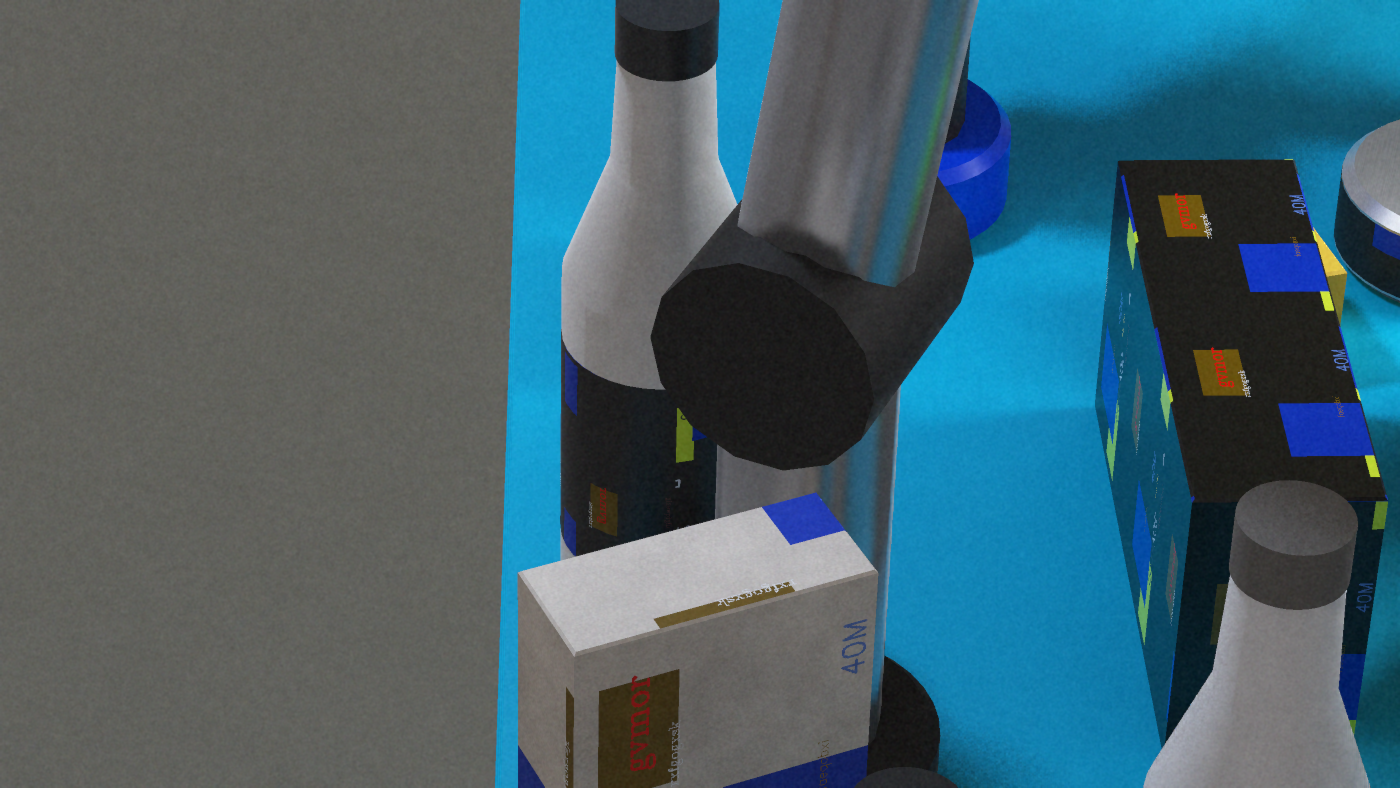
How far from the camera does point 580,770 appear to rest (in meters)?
1.15

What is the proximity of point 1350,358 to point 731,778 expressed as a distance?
43.2 centimetres

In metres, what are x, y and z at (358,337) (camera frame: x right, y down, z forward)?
(-0.237, -0.039, 3.069)

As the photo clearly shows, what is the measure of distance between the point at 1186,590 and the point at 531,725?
24.2 centimetres

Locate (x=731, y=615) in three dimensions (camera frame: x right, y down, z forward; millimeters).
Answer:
(8, 57, 1145)

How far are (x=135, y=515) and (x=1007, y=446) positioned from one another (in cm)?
149.2

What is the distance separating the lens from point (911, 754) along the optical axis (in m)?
1.31

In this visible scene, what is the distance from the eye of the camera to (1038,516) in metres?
1.46

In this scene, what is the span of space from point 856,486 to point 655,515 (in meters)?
0.12

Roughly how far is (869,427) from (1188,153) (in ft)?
1.51

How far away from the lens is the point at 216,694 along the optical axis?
2.76 m

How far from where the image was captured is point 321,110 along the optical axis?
3.30 metres

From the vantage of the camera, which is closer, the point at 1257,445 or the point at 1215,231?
the point at 1257,445

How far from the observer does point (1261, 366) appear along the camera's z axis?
4.456 feet

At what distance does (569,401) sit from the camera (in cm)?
134.3

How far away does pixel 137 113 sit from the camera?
10.796 ft

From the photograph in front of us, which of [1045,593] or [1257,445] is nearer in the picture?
[1257,445]

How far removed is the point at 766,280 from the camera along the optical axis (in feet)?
3.90

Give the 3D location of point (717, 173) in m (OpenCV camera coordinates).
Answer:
(0.005, -0.065, 1.303)

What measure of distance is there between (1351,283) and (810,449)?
1.357 ft
